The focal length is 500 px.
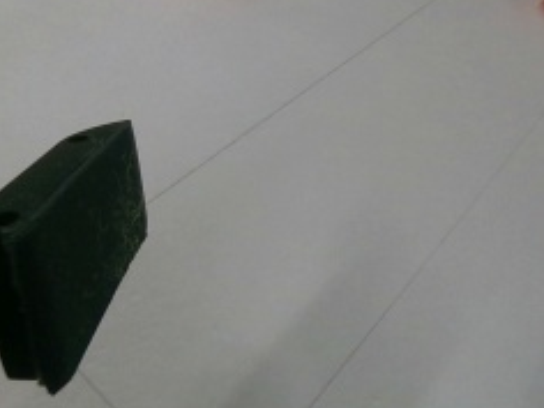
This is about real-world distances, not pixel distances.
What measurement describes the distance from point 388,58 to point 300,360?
164mm

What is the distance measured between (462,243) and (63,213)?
144mm

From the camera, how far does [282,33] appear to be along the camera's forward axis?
0.857 feet

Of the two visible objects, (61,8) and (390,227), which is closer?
(390,227)

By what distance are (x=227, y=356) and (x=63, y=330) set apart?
0.083 m

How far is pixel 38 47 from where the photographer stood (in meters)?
0.248

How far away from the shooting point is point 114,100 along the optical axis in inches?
8.86

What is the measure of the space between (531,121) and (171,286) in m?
0.175

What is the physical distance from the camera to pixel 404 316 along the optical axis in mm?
160

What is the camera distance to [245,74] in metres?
0.238

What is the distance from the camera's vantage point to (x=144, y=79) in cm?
23.5

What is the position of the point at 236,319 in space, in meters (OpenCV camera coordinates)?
(-0.011, 0.036, 0.160)

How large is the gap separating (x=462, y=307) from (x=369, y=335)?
0.034 m

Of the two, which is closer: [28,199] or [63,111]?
[28,199]

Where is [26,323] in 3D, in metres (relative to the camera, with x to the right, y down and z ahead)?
(-0.033, 0.016, 0.072)

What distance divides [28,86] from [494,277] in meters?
0.209

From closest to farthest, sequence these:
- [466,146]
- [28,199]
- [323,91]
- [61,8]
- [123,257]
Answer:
[28,199], [123,257], [466,146], [323,91], [61,8]

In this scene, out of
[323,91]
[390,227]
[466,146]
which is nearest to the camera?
[390,227]

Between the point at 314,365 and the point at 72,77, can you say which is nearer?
the point at 314,365

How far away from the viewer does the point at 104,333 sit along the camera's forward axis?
0.516 feet

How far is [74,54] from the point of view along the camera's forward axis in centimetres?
24.5

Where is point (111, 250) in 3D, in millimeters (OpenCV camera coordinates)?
(-28, 8, 92)

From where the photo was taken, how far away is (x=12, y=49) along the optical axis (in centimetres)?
24.6
